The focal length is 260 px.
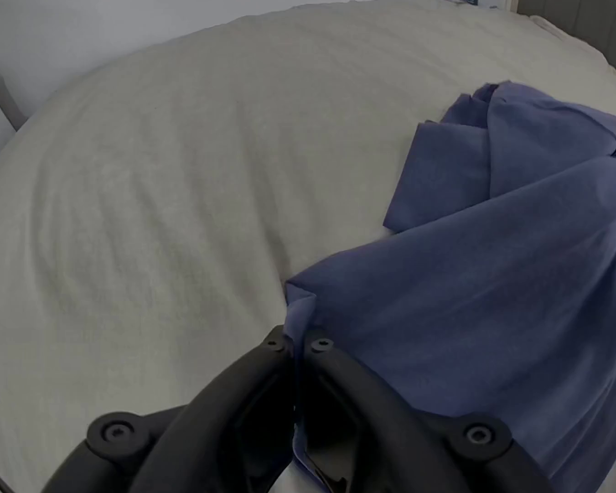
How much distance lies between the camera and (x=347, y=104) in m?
0.269

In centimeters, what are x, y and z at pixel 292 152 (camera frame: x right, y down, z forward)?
(-1.5, -8.8, 23.2)

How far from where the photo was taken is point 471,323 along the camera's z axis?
0.156 metres

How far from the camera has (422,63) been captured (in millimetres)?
330

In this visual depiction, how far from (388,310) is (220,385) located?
0.117m

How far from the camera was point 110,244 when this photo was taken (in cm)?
19.4

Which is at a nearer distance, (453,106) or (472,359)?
(472,359)

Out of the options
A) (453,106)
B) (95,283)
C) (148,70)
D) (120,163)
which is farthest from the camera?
(148,70)

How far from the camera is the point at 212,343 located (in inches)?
6.12

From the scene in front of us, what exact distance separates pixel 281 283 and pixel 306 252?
0.028 m

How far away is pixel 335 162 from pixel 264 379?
0.631 ft

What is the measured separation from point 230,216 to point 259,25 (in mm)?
710

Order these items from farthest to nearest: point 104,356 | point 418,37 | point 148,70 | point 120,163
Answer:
point 148,70
point 418,37
point 120,163
point 104,356

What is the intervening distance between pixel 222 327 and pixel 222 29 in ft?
2.803

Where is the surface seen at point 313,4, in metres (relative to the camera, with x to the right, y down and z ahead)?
(0.025, -0.819, 0.617)

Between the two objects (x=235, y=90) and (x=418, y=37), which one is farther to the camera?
(x=418, y=37)

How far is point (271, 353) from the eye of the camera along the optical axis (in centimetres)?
8.8

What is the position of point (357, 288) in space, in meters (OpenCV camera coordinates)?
(0.031, 0.026, 0.159)

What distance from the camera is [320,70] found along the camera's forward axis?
0.325 m

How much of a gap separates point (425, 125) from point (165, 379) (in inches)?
11.84

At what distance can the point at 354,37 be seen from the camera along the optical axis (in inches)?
16.22

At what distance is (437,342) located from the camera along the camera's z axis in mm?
156
